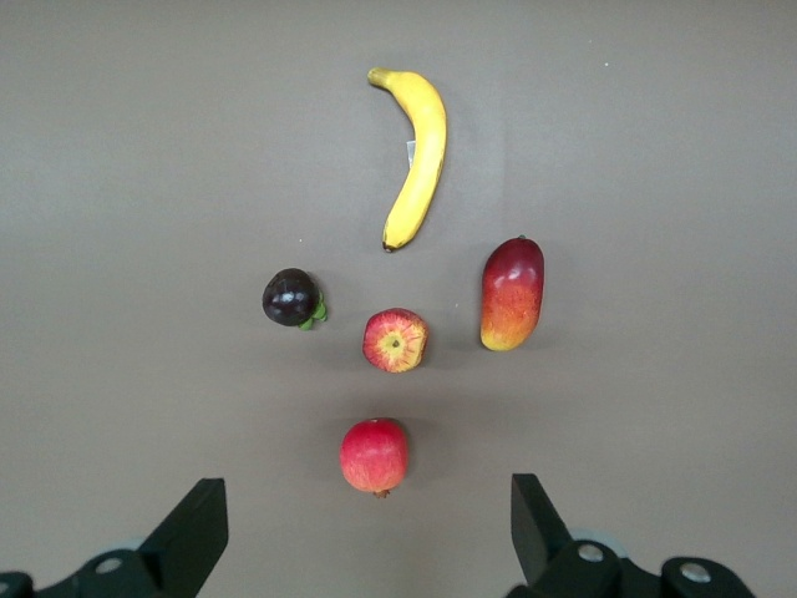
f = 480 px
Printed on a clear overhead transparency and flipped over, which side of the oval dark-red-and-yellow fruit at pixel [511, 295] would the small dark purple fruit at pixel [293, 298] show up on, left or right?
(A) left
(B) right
B
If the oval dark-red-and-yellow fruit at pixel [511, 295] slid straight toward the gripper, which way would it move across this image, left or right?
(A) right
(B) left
B
